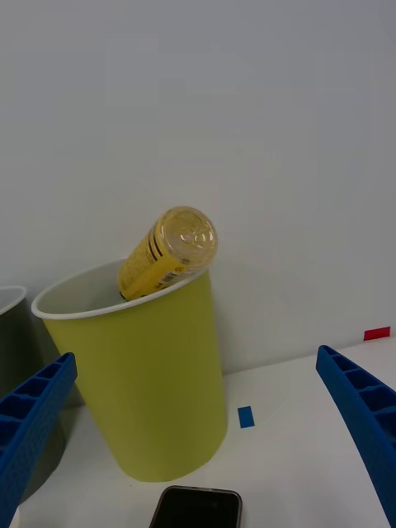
gripper opening for the bottle:
5.6 cm
camera-to-black smartphone distance:
29.8 cm
the bottle distance from lens:
29.2 cm
